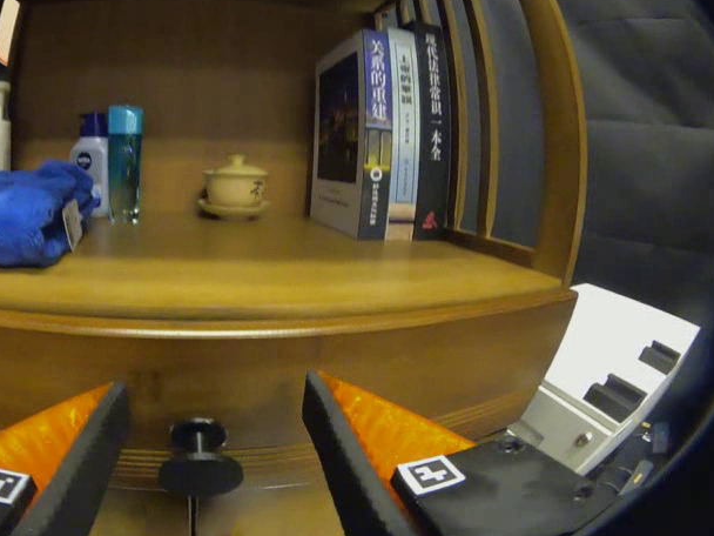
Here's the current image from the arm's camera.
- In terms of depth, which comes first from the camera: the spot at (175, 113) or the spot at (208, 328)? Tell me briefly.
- The nearer one is the spot at (208, 328).
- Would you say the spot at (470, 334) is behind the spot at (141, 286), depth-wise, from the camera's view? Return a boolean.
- True
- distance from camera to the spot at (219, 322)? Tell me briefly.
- The depth is 6.7 inches.
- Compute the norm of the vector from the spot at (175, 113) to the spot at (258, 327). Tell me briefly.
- 16.8 inches or so.
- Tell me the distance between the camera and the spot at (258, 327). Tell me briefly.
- About 6.9 inches from the camera.
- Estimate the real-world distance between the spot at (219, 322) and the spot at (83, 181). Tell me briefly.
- Best guess: 8.9 inches.
